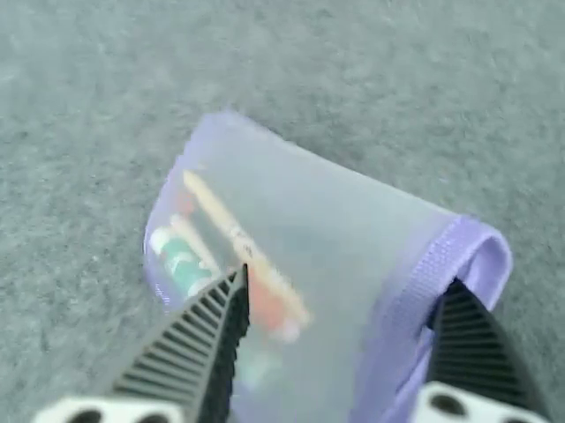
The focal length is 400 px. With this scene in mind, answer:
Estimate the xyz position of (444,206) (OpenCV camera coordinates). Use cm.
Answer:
(13.9, -0.4, 34.0)

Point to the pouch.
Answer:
(310, 220)

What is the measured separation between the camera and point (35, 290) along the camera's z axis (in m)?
0.269

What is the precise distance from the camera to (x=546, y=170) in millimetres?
371

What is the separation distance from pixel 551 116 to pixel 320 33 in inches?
9.53

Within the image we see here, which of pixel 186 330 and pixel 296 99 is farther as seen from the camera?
pixel 296 99

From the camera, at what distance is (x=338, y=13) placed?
392 mm

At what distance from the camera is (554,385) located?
0.307 m

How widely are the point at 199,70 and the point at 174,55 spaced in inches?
0.99

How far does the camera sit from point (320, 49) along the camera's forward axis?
1.226 feet

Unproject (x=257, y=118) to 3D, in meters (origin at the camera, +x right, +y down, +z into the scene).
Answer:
(-0.020, -0.079, 0.339)

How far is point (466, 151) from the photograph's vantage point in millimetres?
363

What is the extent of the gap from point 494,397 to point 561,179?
14.76 inches

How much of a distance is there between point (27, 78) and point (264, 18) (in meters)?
0.208

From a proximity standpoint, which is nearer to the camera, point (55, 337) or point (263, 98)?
point (55, 337)

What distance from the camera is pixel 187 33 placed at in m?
0.354

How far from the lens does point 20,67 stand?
31.8cm

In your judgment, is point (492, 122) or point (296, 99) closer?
point (296, 99)
